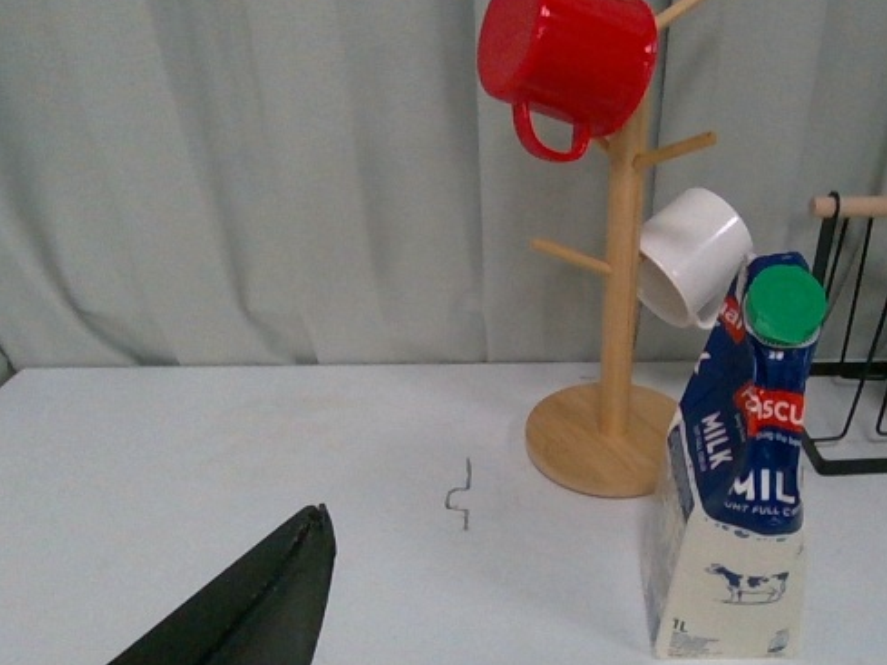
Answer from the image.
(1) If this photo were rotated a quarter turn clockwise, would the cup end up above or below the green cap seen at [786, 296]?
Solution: above
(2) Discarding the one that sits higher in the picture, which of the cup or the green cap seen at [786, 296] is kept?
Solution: the green cap
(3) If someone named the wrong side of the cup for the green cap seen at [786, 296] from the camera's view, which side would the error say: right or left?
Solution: left
